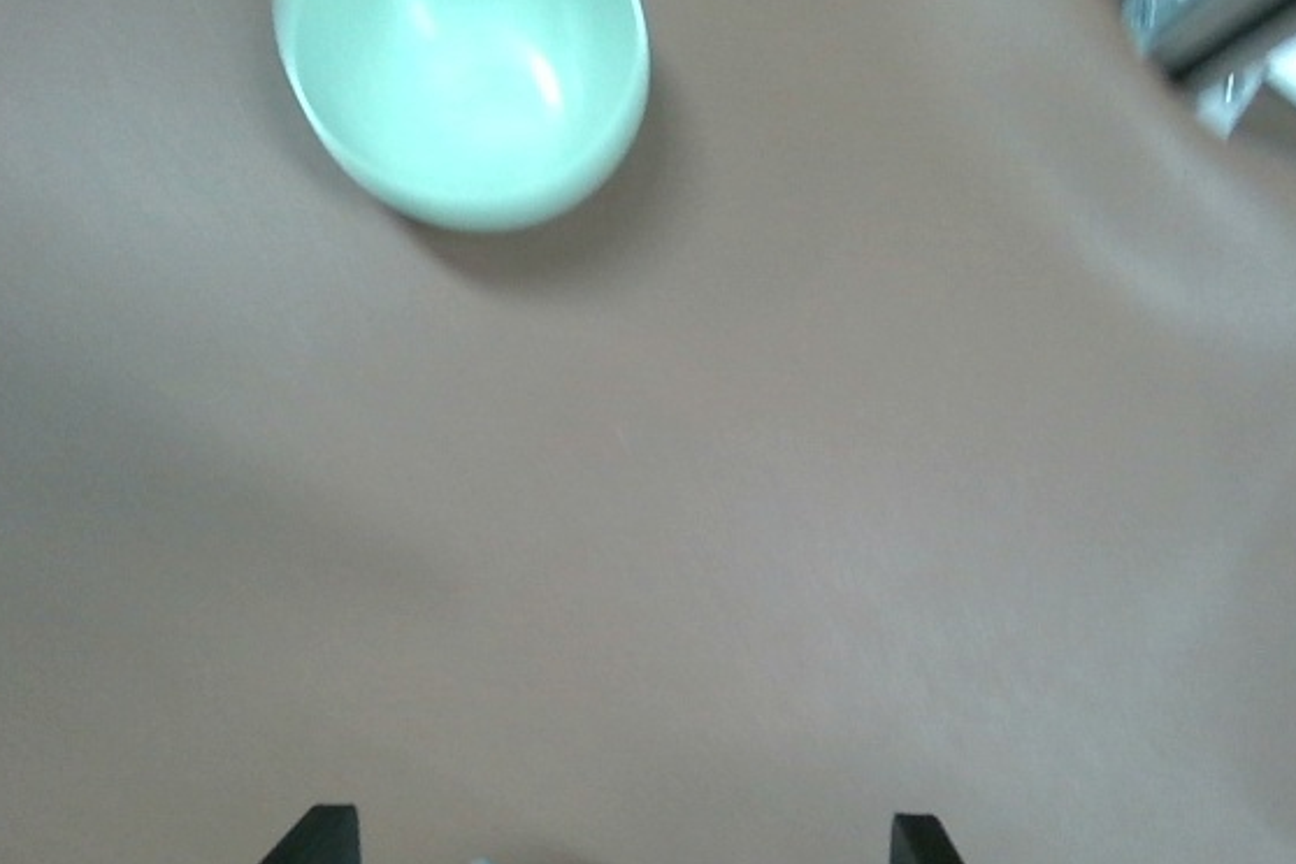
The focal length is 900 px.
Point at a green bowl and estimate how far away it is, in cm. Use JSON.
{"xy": [472, 82], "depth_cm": 38.0}
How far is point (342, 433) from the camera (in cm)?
38.3
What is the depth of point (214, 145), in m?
0.373
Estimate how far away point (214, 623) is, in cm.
37.8
